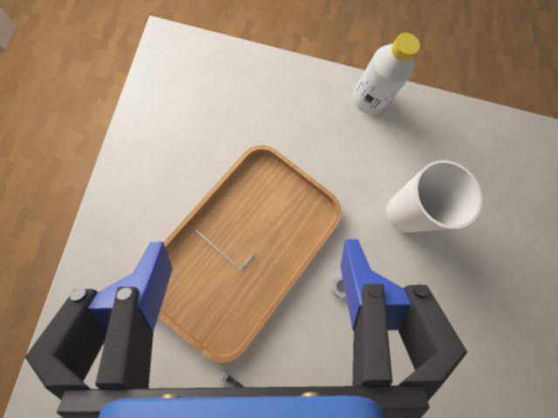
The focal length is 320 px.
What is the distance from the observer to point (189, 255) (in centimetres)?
41.3

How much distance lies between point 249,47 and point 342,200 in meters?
0.275

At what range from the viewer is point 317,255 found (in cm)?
43.6

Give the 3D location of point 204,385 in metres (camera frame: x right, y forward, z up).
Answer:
(-0.088, 0.383, -0.208)

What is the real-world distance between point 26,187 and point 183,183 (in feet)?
3.351

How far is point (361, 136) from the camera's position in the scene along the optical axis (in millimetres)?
486

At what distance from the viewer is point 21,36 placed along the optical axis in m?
1.258

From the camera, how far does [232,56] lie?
0.491 meters

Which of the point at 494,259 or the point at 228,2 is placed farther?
the point at 228,2

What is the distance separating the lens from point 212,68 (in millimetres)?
482

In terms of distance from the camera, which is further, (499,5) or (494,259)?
(499,5)

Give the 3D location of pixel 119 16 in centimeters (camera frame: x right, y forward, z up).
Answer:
(-65.5, 132.9, 78.8)

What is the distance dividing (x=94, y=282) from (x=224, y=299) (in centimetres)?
15.8

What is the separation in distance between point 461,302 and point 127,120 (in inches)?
20.59

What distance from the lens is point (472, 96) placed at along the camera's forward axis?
57.15 inches

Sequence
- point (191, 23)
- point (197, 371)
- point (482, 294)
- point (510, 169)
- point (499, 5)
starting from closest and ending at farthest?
point (197, 371) < point (482, 294) < point (510, 169) < point (191, 23) < point (499, 5)

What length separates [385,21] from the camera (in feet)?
4.891
